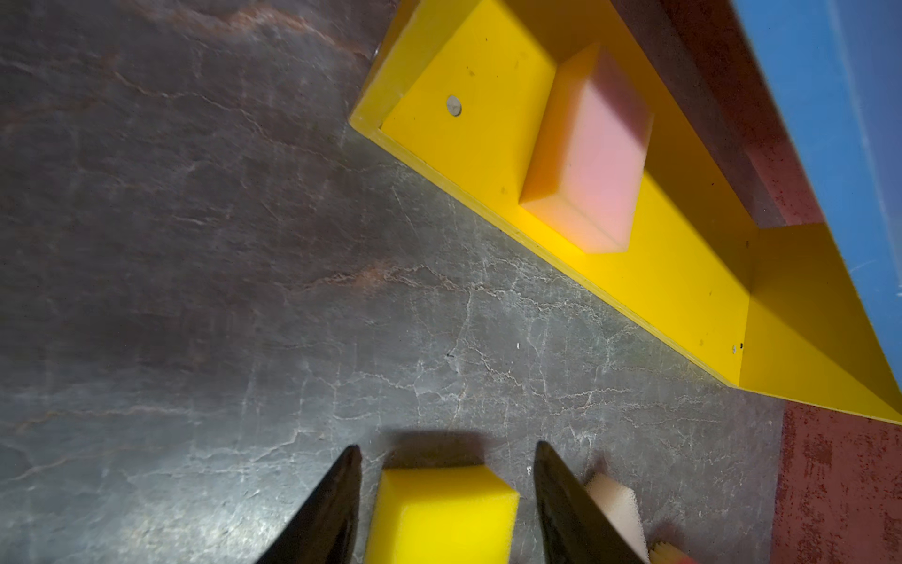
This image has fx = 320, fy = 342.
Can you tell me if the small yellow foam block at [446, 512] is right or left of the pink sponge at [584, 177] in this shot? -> left
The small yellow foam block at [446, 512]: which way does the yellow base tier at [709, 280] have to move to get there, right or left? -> left
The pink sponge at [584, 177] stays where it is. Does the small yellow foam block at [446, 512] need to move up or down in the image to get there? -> up
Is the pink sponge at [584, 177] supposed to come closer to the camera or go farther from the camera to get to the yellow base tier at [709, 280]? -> farther
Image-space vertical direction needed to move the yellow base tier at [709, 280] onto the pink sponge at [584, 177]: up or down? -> up
